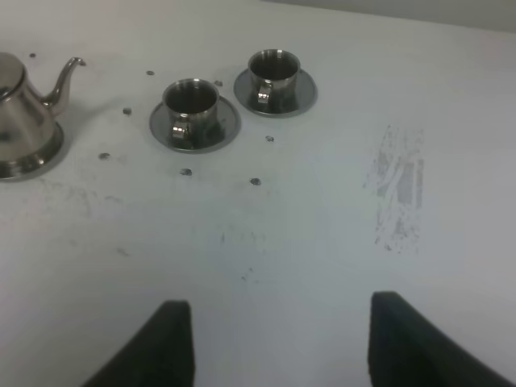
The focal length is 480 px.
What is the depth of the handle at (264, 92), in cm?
52.6
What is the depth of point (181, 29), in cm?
65.3
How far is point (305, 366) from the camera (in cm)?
35.7
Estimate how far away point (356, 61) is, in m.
0.607
